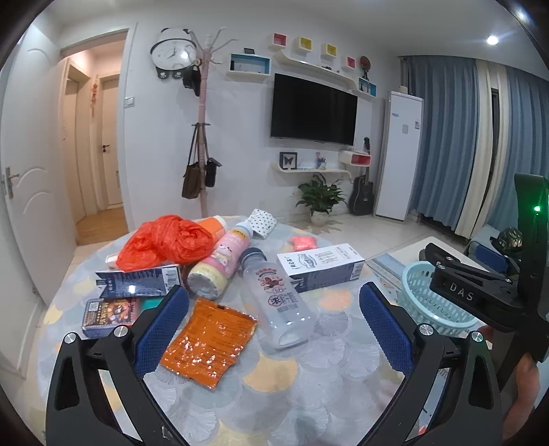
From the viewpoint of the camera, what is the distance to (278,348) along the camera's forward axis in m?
0.210

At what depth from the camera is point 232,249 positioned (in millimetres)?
318

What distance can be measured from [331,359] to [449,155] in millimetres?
2968

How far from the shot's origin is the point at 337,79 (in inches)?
72.94

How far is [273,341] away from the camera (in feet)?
0.695

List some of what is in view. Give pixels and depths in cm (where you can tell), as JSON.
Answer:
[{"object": "dark blue box", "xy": [137, 281], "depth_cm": 23.0}, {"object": "pink bottle", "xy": [220, 264], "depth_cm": 27.7}, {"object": "clear plastic bottle", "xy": [278, 302]}, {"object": "round table", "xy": [275, 384], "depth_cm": 16.8}, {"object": "red plastic bag", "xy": [165, 244], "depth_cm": 25.9}, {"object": "orange foil packet", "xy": [209, 340], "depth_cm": 20.5}]

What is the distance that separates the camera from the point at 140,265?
9.27 inches

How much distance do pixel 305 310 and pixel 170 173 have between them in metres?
1.722

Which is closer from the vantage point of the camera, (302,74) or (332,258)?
(332,258)

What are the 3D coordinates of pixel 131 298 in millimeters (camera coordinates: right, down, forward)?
(-195, 97, 227)

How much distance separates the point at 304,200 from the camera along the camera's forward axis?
7.109 feet

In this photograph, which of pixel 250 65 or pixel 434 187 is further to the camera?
pixel 434 187

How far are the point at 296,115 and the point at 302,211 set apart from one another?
1.037m

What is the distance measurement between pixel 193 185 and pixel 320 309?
1385 mm

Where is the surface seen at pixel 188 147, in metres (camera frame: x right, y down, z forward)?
(-0.717, -0.660, 1.561)

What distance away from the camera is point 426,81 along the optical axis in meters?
1.825

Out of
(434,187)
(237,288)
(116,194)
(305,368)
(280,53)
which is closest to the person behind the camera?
(305,368)

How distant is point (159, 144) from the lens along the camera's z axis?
1.438 m
